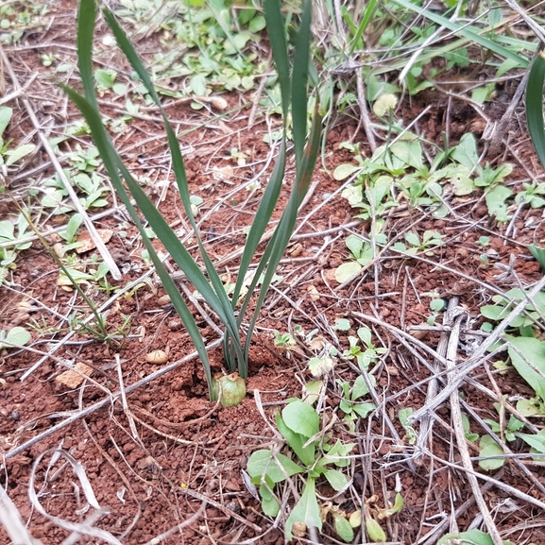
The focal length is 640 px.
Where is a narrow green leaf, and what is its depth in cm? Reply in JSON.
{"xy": [305, 510], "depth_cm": 32.1}
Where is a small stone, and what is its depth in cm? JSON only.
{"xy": [74, 375], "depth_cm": 37.8}
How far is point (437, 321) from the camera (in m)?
0.400
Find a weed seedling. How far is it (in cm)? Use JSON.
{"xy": [308, 465], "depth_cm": 33.8}
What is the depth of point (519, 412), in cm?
35.6
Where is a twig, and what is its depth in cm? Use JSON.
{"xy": [106, 401], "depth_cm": 36.2}
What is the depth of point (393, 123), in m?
0.520
